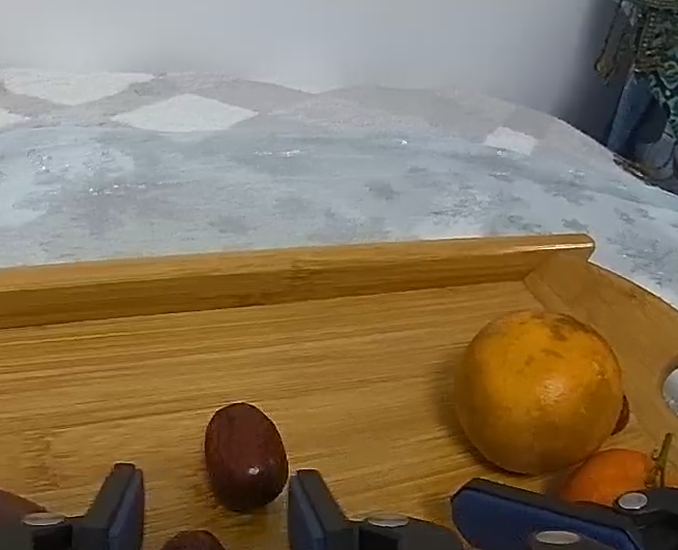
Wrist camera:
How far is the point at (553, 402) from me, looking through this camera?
0.214 m.
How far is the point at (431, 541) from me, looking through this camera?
0.097 m.
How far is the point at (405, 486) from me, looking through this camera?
0.225 m.
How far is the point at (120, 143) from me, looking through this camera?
0.385 m.
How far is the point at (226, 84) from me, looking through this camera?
0.534 m.
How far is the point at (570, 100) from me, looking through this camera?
0.750 m.
